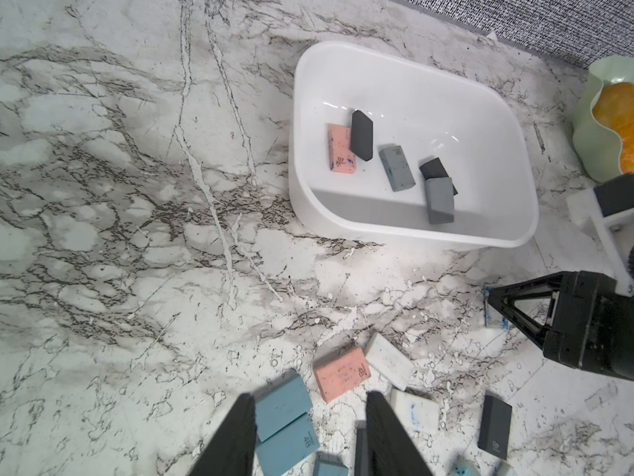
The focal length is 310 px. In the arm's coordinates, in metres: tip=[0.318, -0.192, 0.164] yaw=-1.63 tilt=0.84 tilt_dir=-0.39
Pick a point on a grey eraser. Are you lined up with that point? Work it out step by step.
Grey eraser: at (392, 156)
Spot straight below the gripper: (238, 365)
Error right in the image ≈ 0.142 m
Error up in the image ≈ 0.185 m
Image right, in the arm's axes = (cos(yaw), sin(yaw)) = (cos(-1.63), sin(-1.63)) = (-0.059, -0.998)
Image up, in the arm's axes = (-sin(yaw), cos(yaw)) = (0.998, -0.059)
Move = error right × image right + error up × image up = 0.142 × (-0.059, -0.998) + 0.185 × (0.998, -0.059) = (0.176, -0.153) m
New position = tip + move = (0.318, -0.192) + (0.176, -0.153) = (0.494, -0.345) m
Distance to move = √(0.176² + (-0.153)²) = 0.233 m
Lined up (within 0.02 m)? 0.233 ≥ 0.02, so no
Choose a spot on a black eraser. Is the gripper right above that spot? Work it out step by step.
Black eraser: at (496, 409)
Spot straight below the gripper: (238, 365)
Error right in the image ≈ 0.232 m
Error up in the image ≈ -0.039 m
Image right, in the arm's axes = (cos(yaw), sin(yaw)) = (cos(-1.63), sin(-1.63)) = (-0.059, -0.998)
Image up, in the arm's axes = (-sin(yaw), cos(yaw)) = (0.998, -0.059)
Move = error right × image right + error up × image up = 0.232 × (-0.059, -0.998) + (-0.039) × (0.998, -0.059) = (-0.053, -0.229) m
New position = tip + move = (0.318, -0.192) + (-0.053, -0.229) = (0.265, -0.421) m
Distance to move = √((-0.053)² + (-0.229)²) = 0.235 m
Lined up (within 0.02 m)? 0.235 ≥ 0.02, so no
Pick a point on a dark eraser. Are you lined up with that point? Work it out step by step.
Dark eraser: at (361, 123)
Spot straight below the gripper: (238, 365)
Error right in the image ≈ 0.106 m
Error up in the image ≈ 0.209 m
Image right, in the arm's axes = (cos(yaw), sin(yaw)) = (cos(-1.63), sin(-1.63)) = (-0.059, -0.998)
Image up, in the arm's axes = (-sin(yaw), cos(yaw)) = (0.998, -0.059)
Move = error right × image right + error up × image up = 0.106 × (-0.059, -0.998) + 0.209 × (0.998, -0.059) = (0.202, -0.118) m
New position = tip + move = (0.318, -0.192) + (0.202, -0.118) = (0.520, -0.310) m
Distance to move = √(0.202² + (-0.118)²) = 0.234 m
Lined up (within 0.02 m)? 0.234 ≥ 0.02, so no
